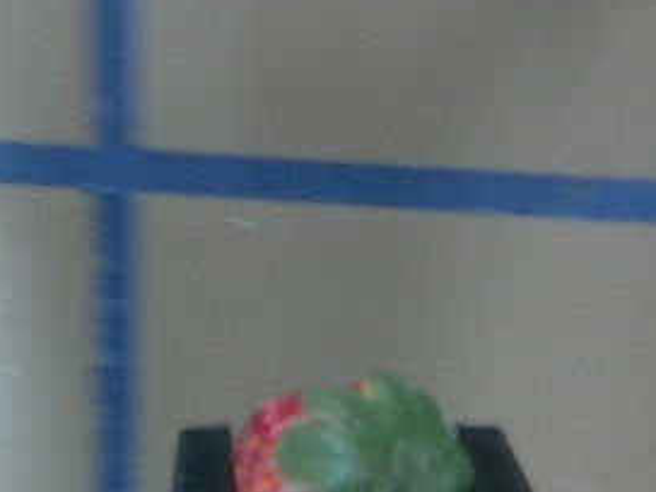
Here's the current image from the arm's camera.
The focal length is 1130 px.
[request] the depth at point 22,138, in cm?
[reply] Roughly 23.5 centimetres from the viewpoint.
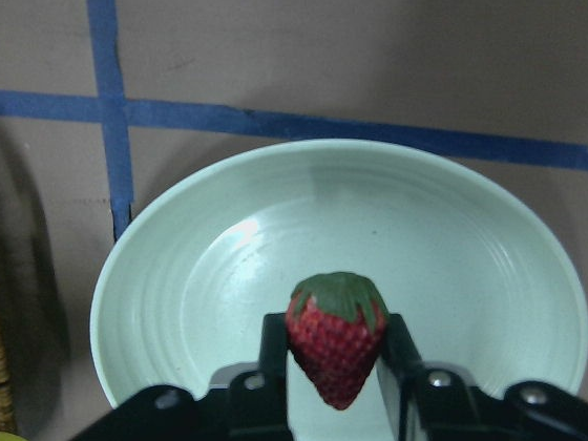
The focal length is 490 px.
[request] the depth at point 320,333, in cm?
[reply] Roughly 13.8 centimetres from the viewpoint.
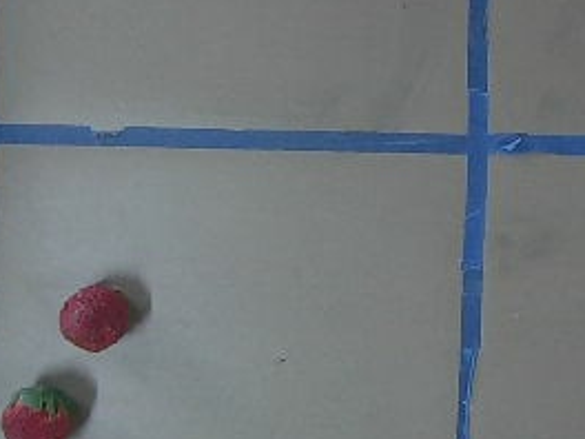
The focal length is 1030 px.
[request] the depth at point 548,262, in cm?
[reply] Roughly 50.3 centimetres from the viewpoint.
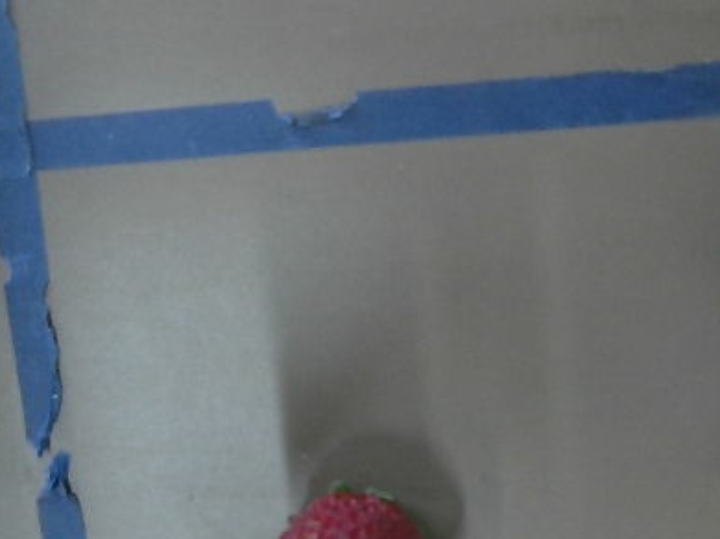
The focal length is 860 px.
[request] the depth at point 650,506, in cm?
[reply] Roughly 17.1 centimetres from the viewpoint.
